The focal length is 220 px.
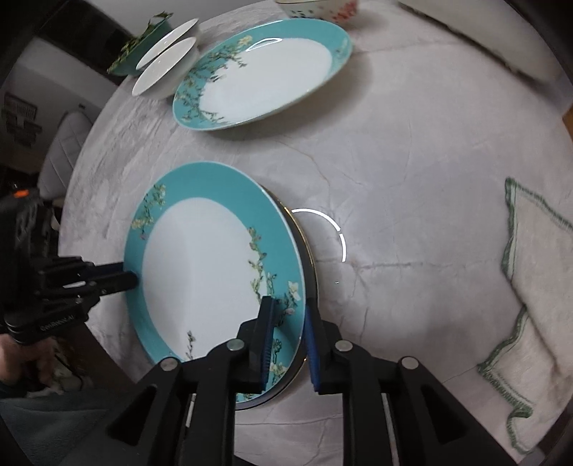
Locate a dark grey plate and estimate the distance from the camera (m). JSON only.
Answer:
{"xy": [308, 251], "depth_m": 0.144}

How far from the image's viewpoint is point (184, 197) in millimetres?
175

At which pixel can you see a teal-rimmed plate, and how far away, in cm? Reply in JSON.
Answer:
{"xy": [200, 265], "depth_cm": 16.8}

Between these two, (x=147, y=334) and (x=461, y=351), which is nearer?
(x=461, y=351)

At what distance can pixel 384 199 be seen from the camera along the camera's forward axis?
13.5cm

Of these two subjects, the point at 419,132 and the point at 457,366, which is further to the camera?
the point at 419,132

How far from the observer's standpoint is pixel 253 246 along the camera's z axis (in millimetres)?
154

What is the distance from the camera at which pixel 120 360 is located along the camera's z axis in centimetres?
20.8

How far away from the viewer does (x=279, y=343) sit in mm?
130

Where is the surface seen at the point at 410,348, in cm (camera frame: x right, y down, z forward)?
(8.0, 6.6, 11.6)

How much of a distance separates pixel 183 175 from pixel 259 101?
102 mm

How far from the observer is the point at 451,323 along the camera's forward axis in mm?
109

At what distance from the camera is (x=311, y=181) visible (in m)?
0.15

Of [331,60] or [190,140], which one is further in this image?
[190,140]

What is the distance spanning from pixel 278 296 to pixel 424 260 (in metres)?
0.10

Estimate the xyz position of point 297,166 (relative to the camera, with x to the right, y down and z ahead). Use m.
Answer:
(0.007, -0.061, 0.159)

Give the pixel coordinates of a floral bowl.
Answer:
(318, 7)

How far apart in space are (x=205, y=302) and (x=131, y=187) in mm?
201

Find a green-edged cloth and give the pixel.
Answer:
[530, 286]

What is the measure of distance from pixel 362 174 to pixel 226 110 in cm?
15.2

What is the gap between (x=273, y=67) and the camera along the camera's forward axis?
7.19 inches
